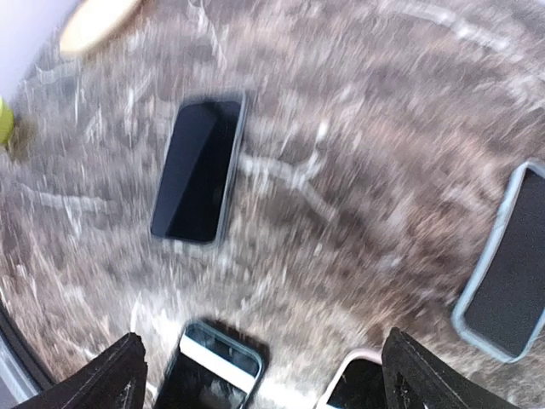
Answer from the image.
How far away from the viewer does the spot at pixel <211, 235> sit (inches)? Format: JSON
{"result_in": 9.2}
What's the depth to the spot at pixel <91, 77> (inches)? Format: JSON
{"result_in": 14.4}
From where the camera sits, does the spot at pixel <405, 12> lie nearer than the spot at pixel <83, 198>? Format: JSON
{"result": true}
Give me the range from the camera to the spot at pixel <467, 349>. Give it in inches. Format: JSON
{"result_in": 6.5}
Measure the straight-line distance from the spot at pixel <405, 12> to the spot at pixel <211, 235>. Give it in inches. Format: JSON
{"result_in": 12.2}
